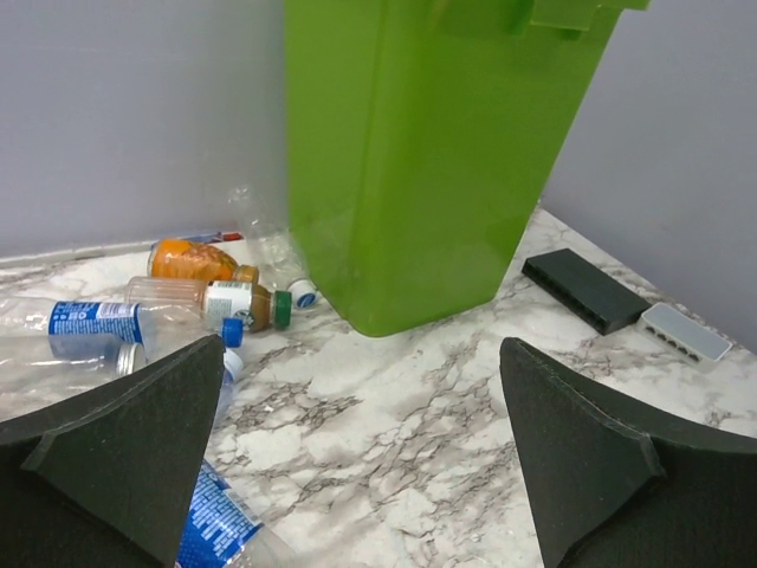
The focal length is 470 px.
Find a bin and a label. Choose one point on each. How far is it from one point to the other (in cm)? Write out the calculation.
Bin: at (434, 107), depth ~ 38.5 cm
Label: at (72, 318), depth ~ 42.0 cm
Offset across the image ~ 37.2 cm
Depth offset = 42.0 - 38.5 = 3.5 cm
Straight-line distance = sqrt(offset across the image**2 + depth offset**2) = sqrt(37.2**2 + 3.5**2) = 37.4 cm
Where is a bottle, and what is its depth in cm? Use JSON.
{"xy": [272, 245], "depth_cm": 65.1}
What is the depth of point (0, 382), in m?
0.37
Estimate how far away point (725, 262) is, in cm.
68.3
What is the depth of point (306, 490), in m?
0.39
